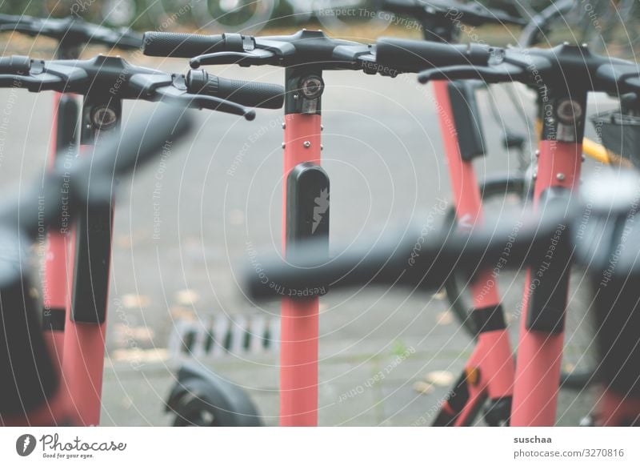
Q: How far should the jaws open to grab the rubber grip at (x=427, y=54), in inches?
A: Just about 1.5in.
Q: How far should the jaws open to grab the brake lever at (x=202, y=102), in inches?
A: Just about 0.7in.
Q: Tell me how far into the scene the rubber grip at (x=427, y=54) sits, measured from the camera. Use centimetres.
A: About 171.7cm from the camera.
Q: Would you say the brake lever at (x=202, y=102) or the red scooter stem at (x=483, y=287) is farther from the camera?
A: Farther: the red scooter stem
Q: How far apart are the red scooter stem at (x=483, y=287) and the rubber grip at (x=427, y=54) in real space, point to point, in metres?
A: It comes to 0.711m.
